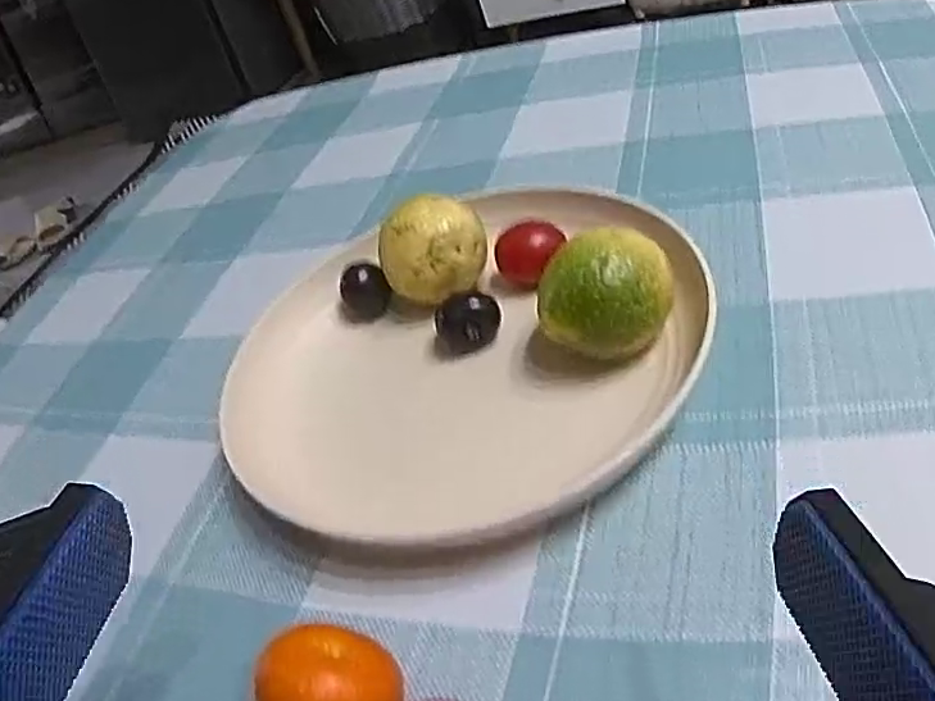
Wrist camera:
[request] If a visual-servo error is the green citrus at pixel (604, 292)'s pixel position minus the yellow fruit at pixel (432, 241)'s, does the x part of that error point left or right?
Options: right | left
[reply] right
[request] To make space for a caption beside the green citrus, away from the yellow fruit at pixel (432, 241), should the image be padded on the left or right edge?
Options: left | right
[reply] right
